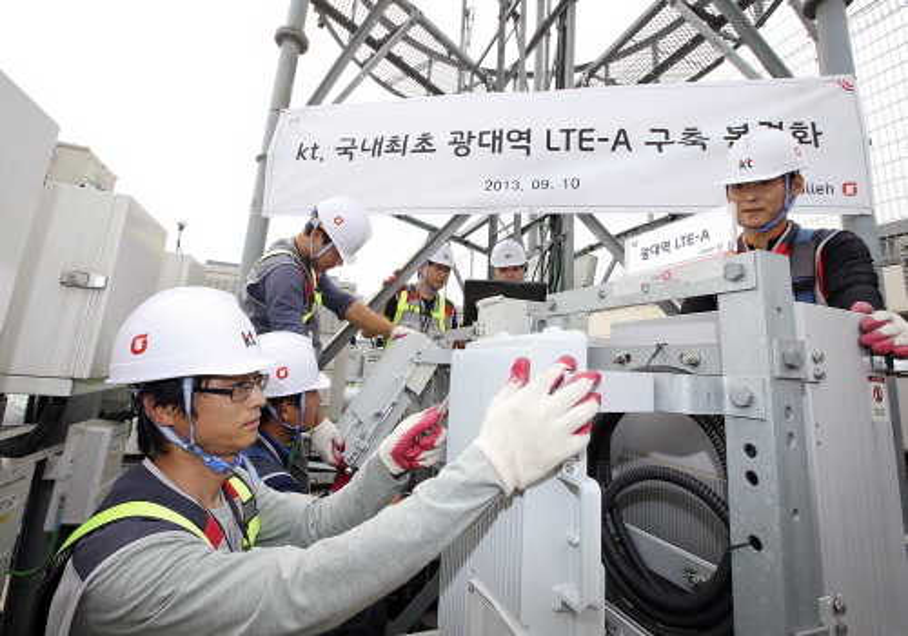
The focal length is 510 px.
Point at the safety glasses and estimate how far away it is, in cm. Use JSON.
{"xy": [238, 389], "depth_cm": 101.4}
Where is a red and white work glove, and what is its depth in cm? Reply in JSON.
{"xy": [538, 422], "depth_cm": 77.6}
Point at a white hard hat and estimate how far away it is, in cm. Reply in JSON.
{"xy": [186, 338], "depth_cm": 99.2}
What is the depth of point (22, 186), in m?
1.367
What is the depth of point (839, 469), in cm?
81.9
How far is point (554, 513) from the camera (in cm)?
80.0
